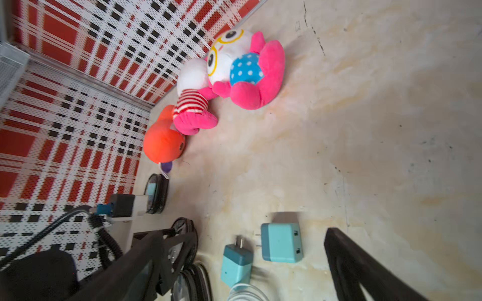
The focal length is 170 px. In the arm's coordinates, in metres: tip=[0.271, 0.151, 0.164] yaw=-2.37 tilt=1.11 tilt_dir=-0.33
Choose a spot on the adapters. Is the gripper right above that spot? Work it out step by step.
Adapters: pixel (236, 263)
Where the gripper would land: (332, 242)
Error right in the picture ≈ -0.126 m
Error up in the picture ≈ -0.027 m
Picture right, in the arm's axes = (cos(yaw), sin(yaw)) = (cos(-2.37), sin(-2.37)) = (-0.717, -0.697)
Picture up, in the arm's axes = (-sin(yaw), cos(yaw)) = (0.697, -0.717)
Move = error right × picture right + error up × picture up = -0.126 × (-0.717, -0.697) + (-0.027) × (0.697, -0.717) = (0.072, 0.107) m
Target = tip + move = (0.271, 0.151) + (0.072, 0.107) = (0.343, 0.258) m
Distance to move = √(0.072² + 0.107²) = 0.129 m
Lined up (within 0.02 m)? 0.129 ≥ 0.02, so no
